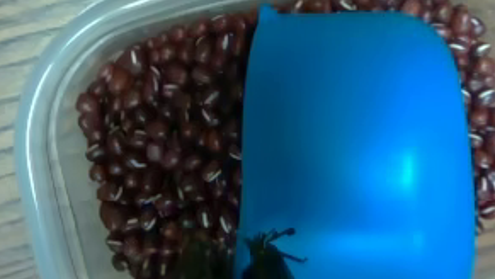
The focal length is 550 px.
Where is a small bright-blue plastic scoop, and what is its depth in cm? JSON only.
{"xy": [358, 170], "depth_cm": 11.1}
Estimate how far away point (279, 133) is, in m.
0.12
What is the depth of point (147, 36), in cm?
16.1
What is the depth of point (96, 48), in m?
0.14
